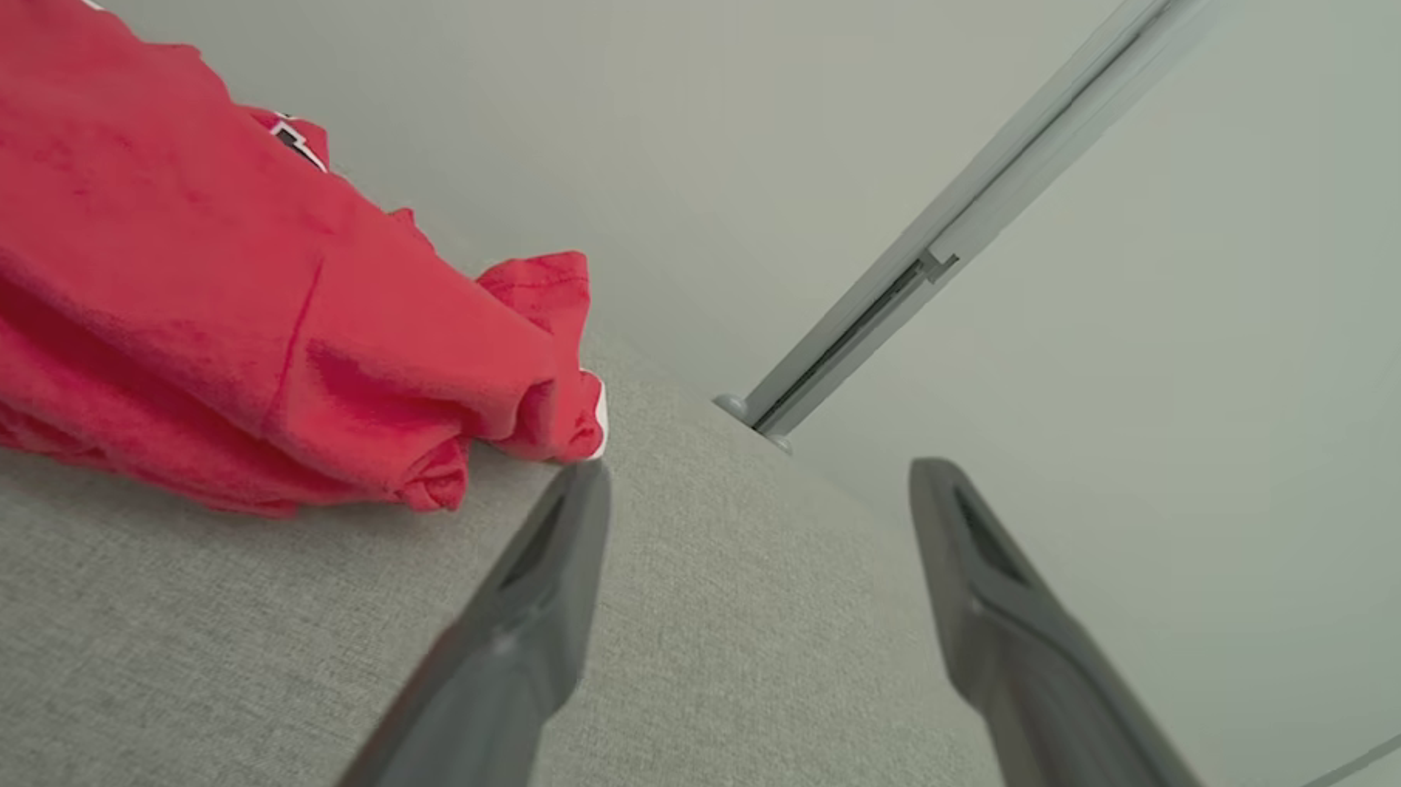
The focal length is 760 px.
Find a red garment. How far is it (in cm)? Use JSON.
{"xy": [200, 330], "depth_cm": 16.2}
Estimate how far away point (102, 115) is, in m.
0.174
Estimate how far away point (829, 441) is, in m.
0.847
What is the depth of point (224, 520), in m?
0.204
